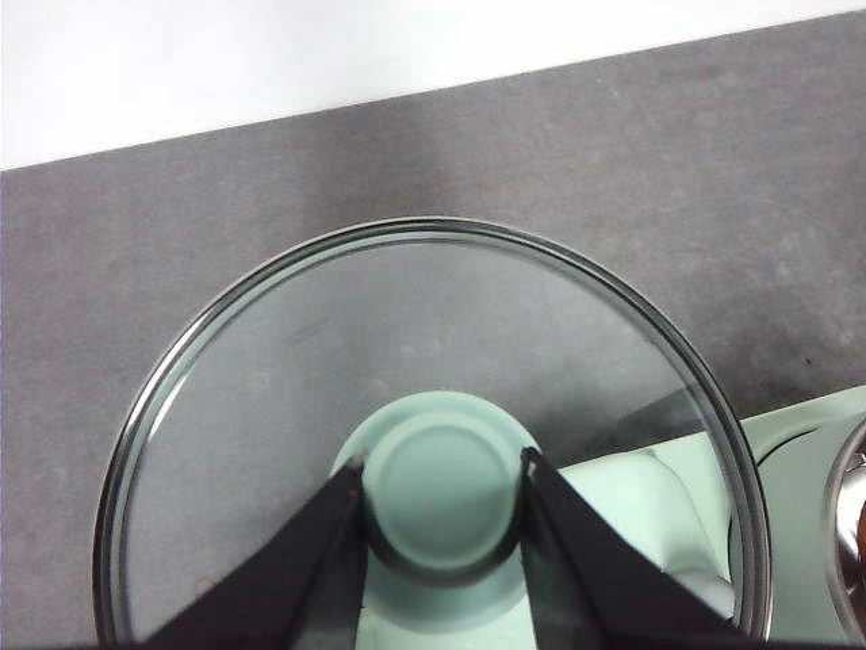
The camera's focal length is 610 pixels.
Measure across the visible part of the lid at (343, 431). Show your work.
Real size ≈ 15.8 cm
Opposite edges: (121, 437), (737, 423)
Apparent size = √((737 - 121)² + (437 - 423)²) = 616 px
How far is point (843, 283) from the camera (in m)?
0.45
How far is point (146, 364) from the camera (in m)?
0.41
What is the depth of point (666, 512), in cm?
30.0
